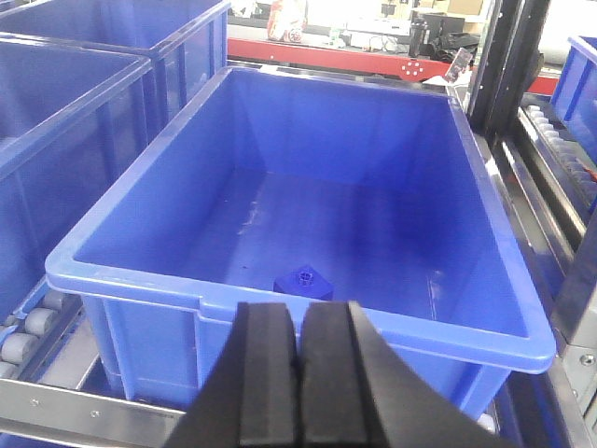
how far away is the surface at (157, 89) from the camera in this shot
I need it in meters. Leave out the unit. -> 0.747
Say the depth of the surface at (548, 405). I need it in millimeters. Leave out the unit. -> 450
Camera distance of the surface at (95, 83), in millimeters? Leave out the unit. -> 741
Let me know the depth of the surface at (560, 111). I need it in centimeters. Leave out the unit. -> 107.7
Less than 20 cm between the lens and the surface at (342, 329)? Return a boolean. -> true
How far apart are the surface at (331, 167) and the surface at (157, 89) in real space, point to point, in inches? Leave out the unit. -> 12.1
